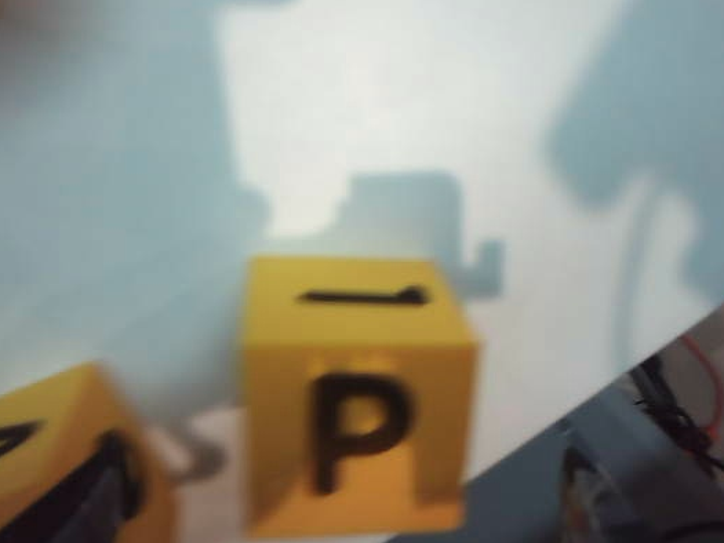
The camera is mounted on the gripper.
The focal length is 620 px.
| forward distance from the jaw tips along the gripper's axis to the block seen at 357,347 | 0.036 m |
